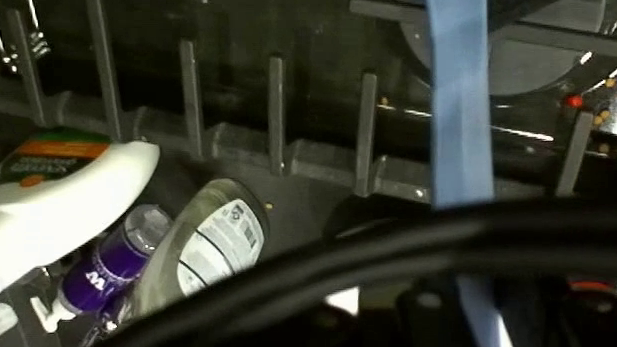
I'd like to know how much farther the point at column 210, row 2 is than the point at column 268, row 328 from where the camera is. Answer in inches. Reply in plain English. Just about 15 in.
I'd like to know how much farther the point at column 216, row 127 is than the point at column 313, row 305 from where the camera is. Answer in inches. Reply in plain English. Just about 15 in.
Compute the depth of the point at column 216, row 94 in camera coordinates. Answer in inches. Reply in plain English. Roughly 21 in from the viewpoint.
